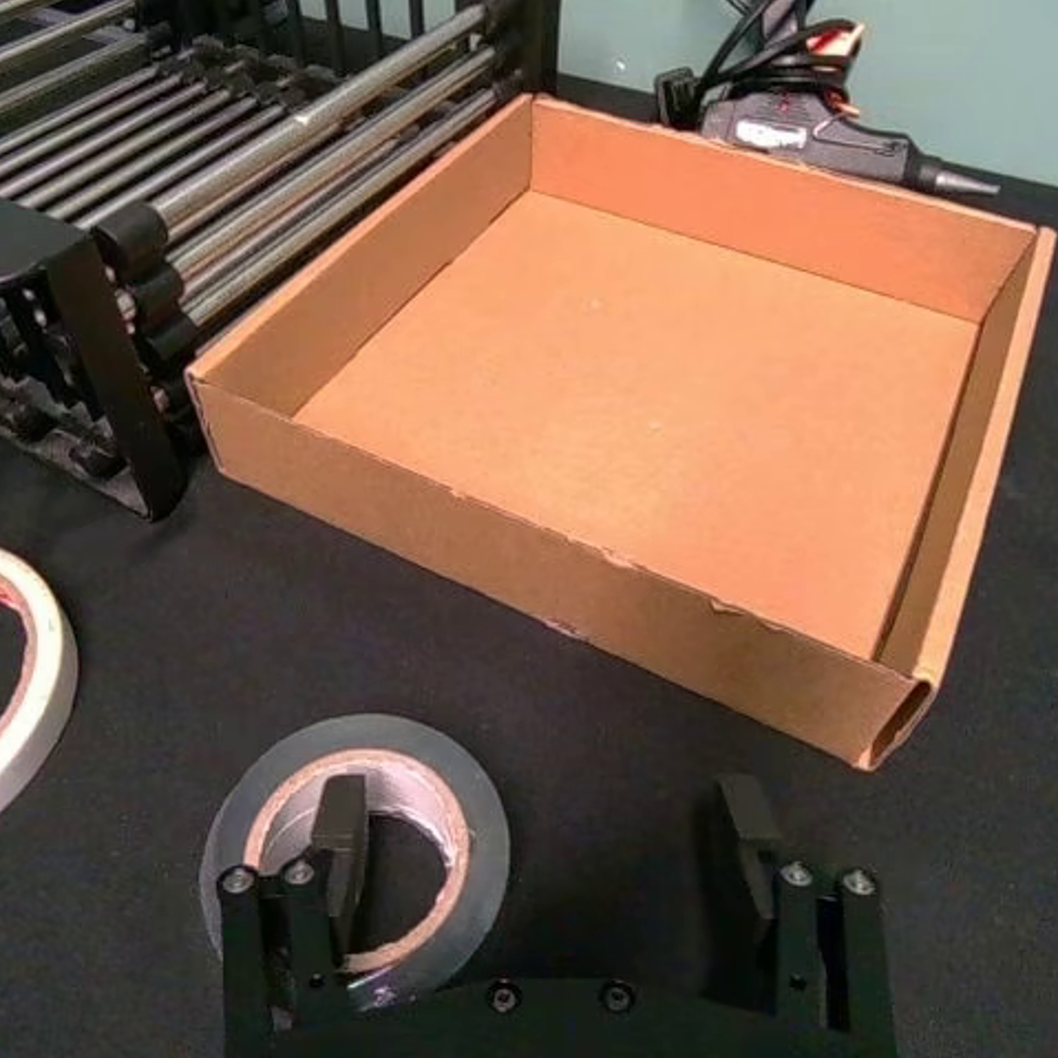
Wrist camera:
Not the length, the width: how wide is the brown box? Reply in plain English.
The brown box is roughly 20.1 centimeters across.

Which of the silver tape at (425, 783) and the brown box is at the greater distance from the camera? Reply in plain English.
For the silver tape at (425, 783) versus the brown box, the deeper object is the brown box.

